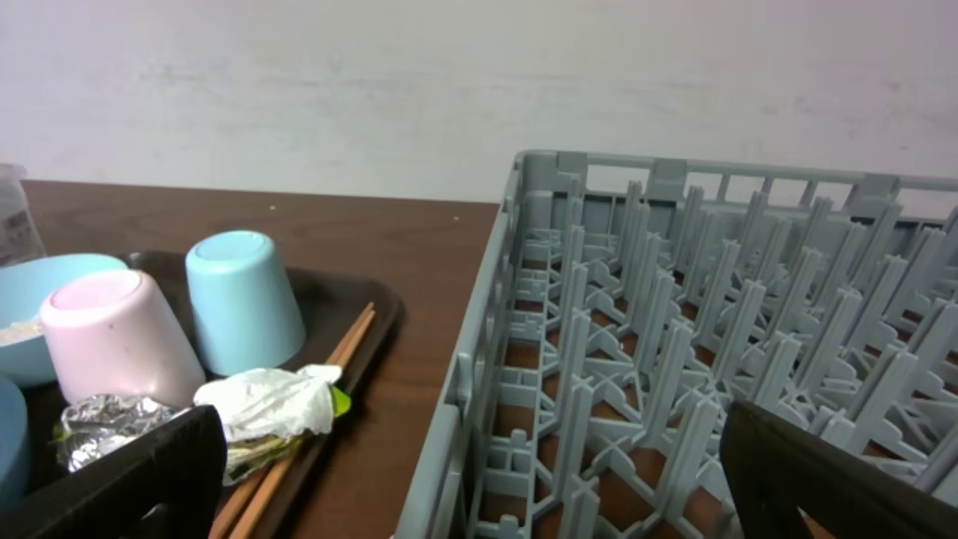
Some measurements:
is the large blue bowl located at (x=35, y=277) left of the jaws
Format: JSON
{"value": true}
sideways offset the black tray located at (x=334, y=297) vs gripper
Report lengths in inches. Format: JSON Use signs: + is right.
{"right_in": -4.9}
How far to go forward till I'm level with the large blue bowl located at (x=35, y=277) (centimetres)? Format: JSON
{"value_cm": 24.4}
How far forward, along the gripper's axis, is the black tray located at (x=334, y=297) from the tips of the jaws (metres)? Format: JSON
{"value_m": 0.301}
